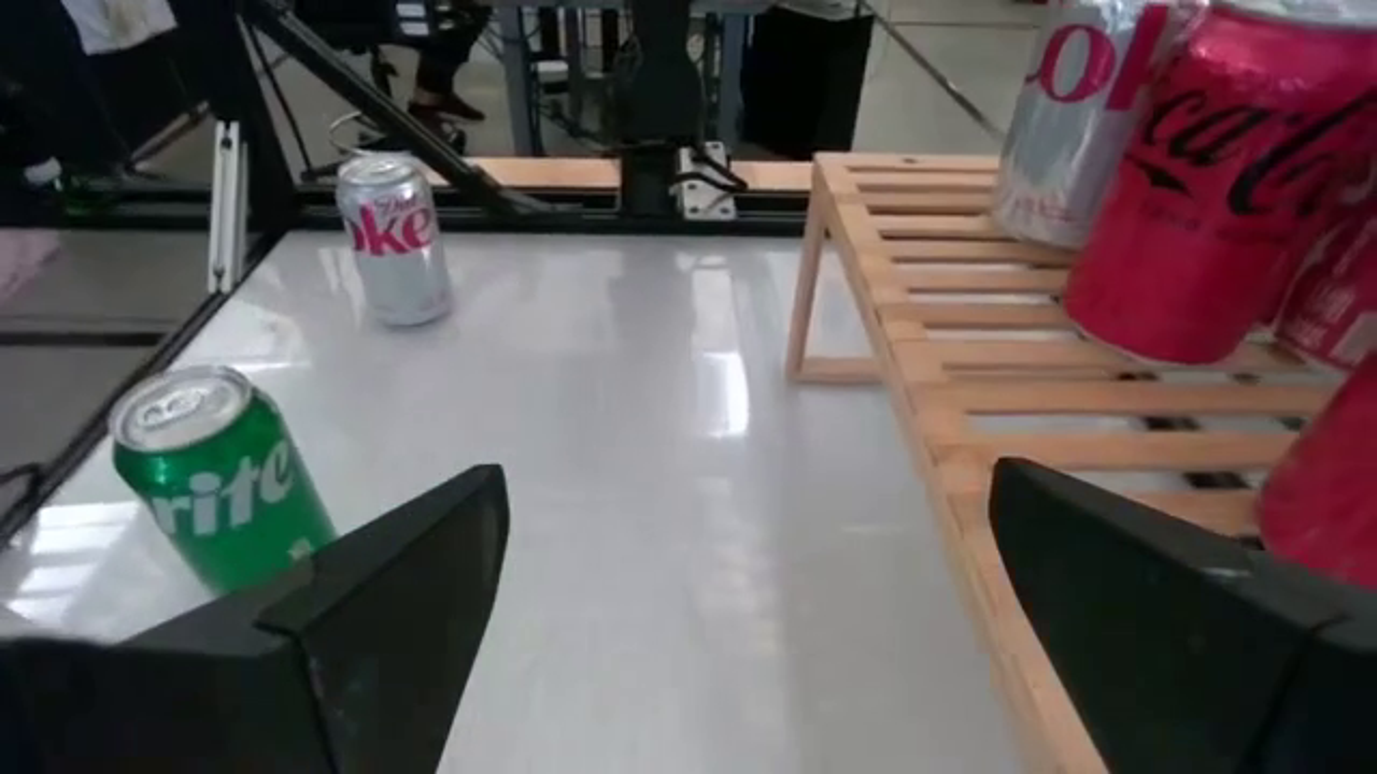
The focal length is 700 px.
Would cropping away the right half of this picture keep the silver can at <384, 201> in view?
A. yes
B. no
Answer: A
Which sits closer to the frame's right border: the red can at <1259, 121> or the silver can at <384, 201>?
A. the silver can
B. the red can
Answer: B
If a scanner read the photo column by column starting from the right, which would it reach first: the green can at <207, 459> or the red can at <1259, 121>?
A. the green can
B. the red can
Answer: B
